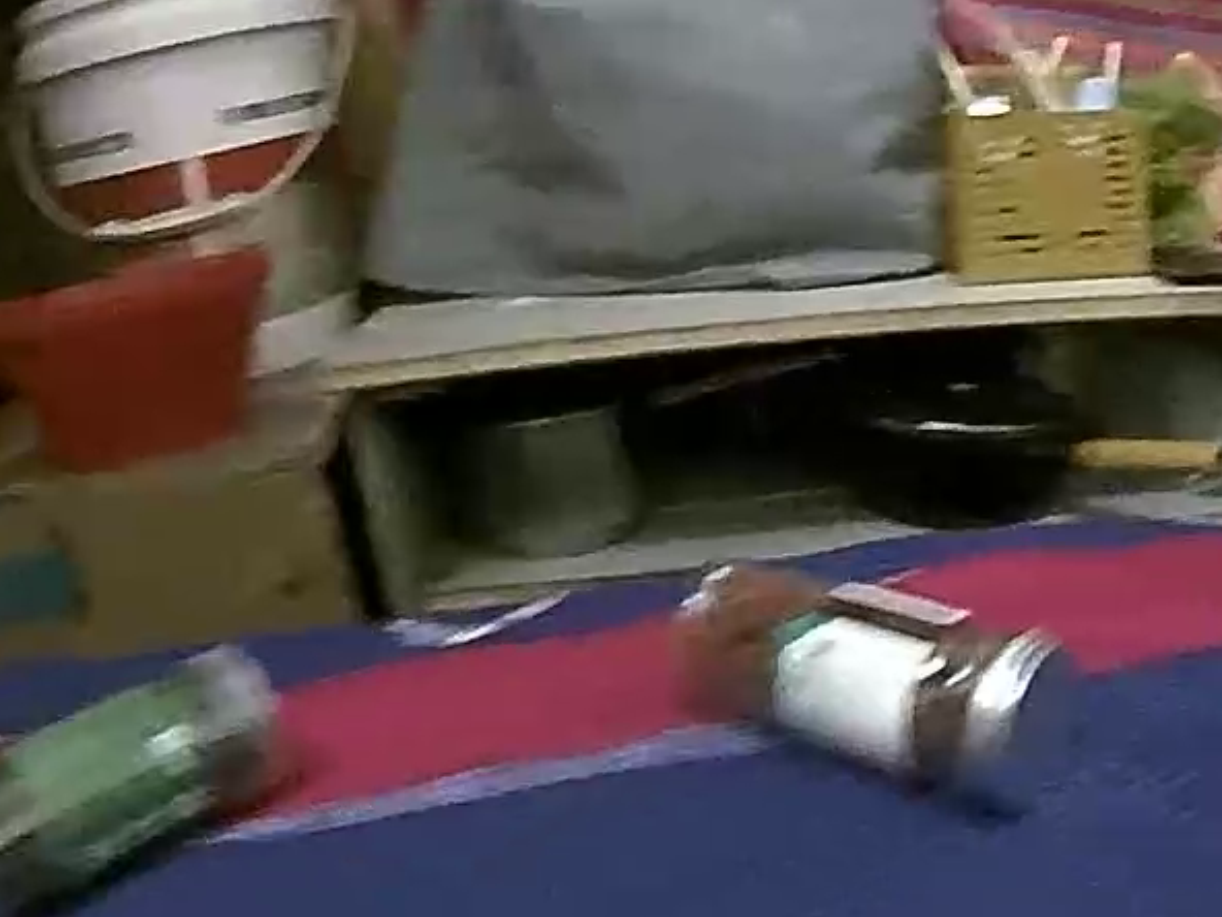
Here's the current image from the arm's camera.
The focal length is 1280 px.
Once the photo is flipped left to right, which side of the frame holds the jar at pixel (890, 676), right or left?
left

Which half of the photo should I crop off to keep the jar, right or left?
left

